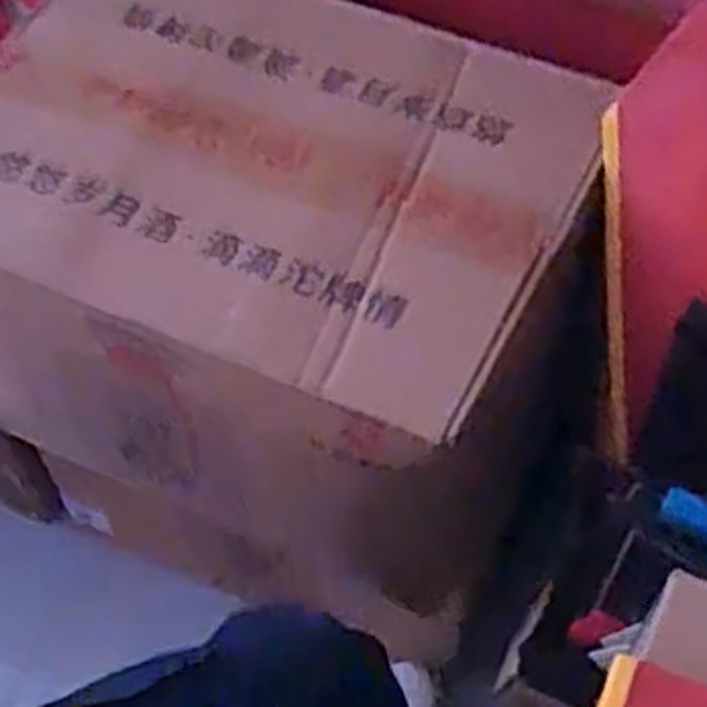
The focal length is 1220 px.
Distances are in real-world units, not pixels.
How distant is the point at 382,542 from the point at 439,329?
0.754 feet

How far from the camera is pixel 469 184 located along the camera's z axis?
836 millimetres

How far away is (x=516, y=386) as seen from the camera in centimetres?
80.0

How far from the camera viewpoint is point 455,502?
87.5 cm

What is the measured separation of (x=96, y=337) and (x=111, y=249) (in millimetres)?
58

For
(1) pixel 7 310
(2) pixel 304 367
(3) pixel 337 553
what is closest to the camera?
(2) pixel 304 367

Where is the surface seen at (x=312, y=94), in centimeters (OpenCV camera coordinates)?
(-2.9, -18.0, 86.6)

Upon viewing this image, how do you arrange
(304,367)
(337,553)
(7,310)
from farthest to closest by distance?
(337,553), (7,310), (304,367)

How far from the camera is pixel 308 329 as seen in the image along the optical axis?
754mm

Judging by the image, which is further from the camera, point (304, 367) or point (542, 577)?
point (542, 577)

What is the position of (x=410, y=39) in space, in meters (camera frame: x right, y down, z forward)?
(0.041, -0.225, 0.896)

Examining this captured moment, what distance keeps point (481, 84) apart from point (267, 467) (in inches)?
12.08

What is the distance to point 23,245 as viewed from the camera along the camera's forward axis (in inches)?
31.85

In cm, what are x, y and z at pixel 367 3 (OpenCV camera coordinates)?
(1.1, -26.8, 95.8)

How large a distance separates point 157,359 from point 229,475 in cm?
12.4

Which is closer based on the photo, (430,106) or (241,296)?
(241,296)

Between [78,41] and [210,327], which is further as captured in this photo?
[78,41]

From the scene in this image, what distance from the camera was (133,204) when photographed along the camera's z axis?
81.4cm

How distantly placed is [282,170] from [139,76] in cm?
14.7

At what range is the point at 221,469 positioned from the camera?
855mm

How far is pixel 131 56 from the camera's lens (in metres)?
0.909

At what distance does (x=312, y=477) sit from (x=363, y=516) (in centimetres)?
11.6

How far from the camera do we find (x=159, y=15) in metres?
0.903
